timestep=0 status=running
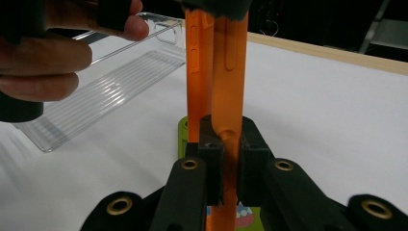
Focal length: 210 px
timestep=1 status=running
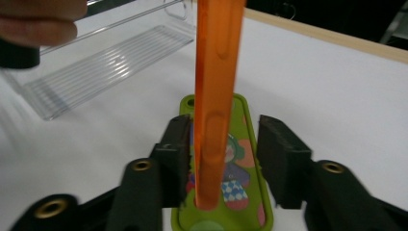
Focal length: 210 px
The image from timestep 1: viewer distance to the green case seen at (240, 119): 22cm.
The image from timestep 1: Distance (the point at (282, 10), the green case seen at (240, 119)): 155cm.
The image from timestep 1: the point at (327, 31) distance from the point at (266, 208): 41cm.
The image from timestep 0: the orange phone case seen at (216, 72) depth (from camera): 7cm.
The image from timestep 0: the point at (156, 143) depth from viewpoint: 24cm.
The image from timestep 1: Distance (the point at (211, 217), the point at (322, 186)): 11cm.
